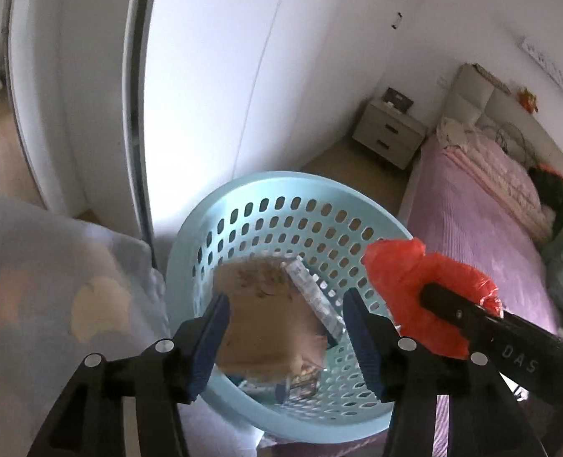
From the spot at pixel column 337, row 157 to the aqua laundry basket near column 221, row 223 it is 63.8 inches.
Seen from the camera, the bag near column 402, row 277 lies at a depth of 6.1 inches.
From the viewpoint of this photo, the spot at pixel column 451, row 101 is 54.2 inches away.
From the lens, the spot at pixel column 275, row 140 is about 37.8 inches away.
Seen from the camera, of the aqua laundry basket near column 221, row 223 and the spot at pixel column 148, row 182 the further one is the spot at pixel column 148, row 182.
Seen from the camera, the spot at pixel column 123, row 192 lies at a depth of 21.0 inches.
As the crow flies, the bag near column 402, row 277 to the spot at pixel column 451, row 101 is 75.9 inches.
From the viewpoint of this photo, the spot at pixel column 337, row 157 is 67.0 inches away.
